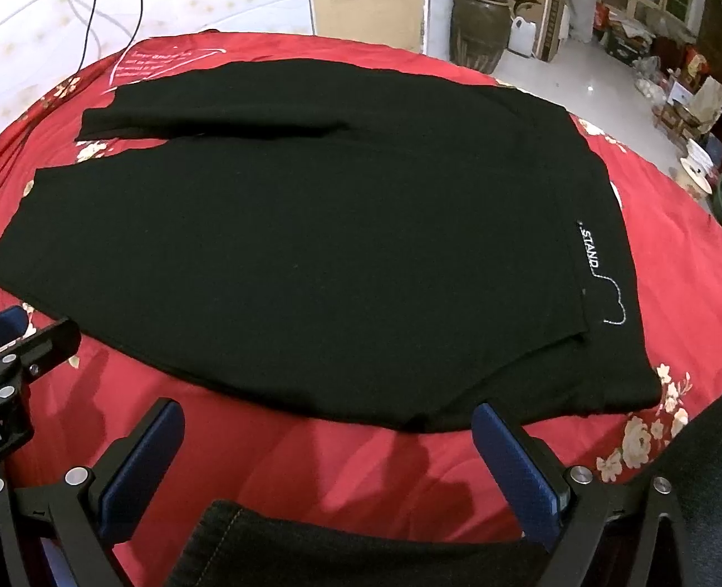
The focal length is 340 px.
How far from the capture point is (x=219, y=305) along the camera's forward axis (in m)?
0.180

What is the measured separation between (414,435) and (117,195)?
0.974ft

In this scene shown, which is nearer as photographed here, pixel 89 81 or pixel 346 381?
pixel 346 381

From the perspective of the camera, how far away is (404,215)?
205mm

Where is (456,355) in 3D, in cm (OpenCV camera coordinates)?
(4.8, 3.0, 16.3)

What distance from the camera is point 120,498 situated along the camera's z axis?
5.5 centimetres

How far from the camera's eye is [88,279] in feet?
0.632

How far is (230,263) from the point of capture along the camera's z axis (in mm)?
194

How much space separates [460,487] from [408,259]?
0.406ft

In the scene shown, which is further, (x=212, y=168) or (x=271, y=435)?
(x=212, y=168)

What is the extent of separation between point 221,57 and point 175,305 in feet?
1.410

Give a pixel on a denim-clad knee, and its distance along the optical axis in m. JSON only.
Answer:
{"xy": [356, 560], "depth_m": 0.113}

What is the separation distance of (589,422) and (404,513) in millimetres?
114

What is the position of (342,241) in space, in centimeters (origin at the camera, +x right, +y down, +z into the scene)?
(-1.0, -3.0, 19.8)

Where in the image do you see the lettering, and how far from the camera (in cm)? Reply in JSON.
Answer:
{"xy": [590, 254], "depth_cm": 19.3}

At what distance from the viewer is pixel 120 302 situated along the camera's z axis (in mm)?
183

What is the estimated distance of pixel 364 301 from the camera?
0.179 meters

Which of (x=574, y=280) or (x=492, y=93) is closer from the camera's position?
(x=574, y=280)

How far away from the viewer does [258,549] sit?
0.107 meters
